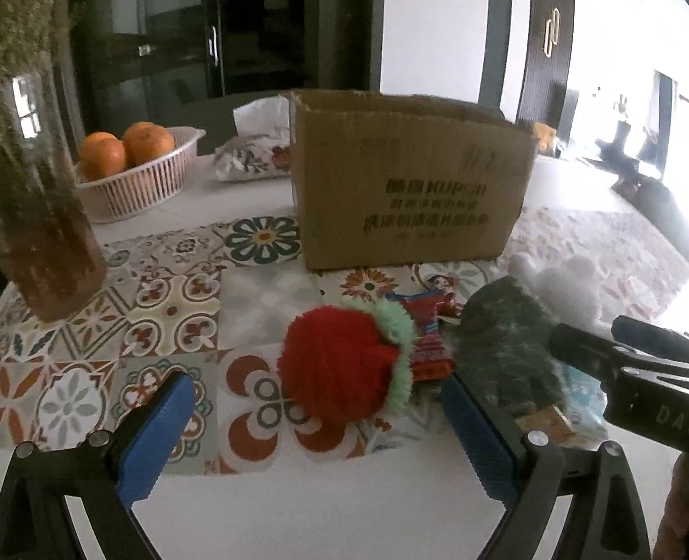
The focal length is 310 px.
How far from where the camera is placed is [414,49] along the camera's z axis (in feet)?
3.79

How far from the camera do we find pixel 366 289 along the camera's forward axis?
288mm

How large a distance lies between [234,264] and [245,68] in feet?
4.71

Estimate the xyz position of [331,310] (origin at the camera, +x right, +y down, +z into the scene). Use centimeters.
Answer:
(-0.8, 1.9, 19.1)

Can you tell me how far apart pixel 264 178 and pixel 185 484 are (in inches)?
16.61

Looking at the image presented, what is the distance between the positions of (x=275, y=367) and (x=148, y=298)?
0.15 m

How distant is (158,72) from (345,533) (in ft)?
5.47

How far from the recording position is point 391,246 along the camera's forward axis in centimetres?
29.2

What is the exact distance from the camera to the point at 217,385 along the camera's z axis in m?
0.20

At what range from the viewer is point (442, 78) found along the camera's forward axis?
1.29m

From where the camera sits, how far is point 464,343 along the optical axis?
0.22m

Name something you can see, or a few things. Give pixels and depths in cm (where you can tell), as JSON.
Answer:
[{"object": "desk", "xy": [272, 524], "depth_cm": 13.5}, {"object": "glass vase", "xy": [35, 227]}, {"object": "red plush", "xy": [337, 373], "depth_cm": 16.7}]

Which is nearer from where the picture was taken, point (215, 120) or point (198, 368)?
point (198, 368)

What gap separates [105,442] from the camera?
56mm

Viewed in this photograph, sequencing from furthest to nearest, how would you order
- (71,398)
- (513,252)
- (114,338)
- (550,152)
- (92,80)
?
(550,152)
(92,80)
(513,252)
(114,338)
(71,398)

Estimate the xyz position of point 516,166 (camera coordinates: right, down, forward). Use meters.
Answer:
(0.169, -0.109, 0.254)

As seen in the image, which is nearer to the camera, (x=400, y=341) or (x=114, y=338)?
(x=400, y=341)

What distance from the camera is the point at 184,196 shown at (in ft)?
1.35
